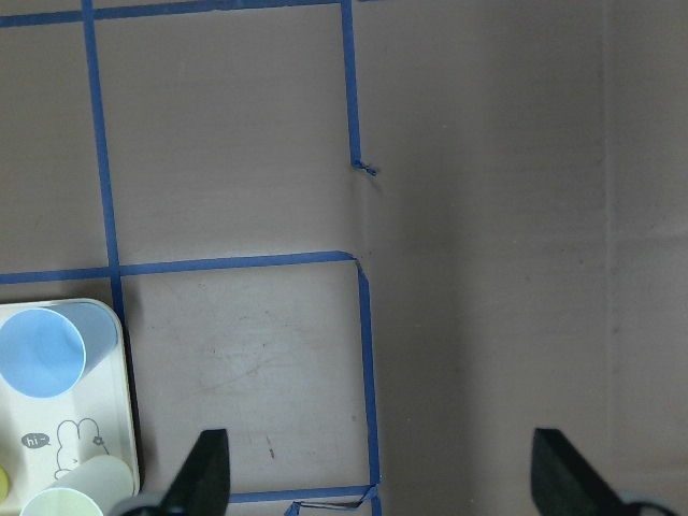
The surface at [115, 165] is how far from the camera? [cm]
47.5 centimetres
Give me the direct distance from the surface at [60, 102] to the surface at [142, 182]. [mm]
105 millimetres
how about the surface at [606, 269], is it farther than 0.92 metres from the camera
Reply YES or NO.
NO
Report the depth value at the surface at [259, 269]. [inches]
19.1 inches
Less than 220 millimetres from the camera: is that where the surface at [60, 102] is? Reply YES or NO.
NO
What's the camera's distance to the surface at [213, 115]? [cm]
47.1 centimetres
